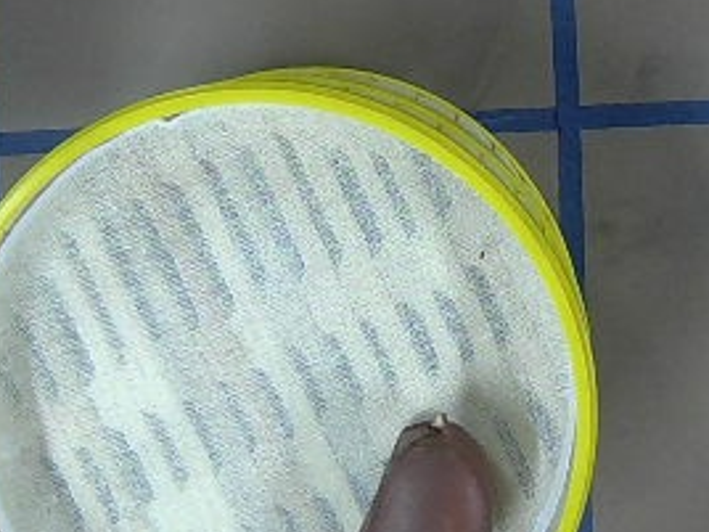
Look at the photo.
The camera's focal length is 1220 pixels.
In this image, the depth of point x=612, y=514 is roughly 53.2 cm.
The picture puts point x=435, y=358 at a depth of 43.7 cm.
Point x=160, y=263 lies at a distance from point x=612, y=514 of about 22.7 cm.
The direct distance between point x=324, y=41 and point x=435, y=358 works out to 14.8 cm.
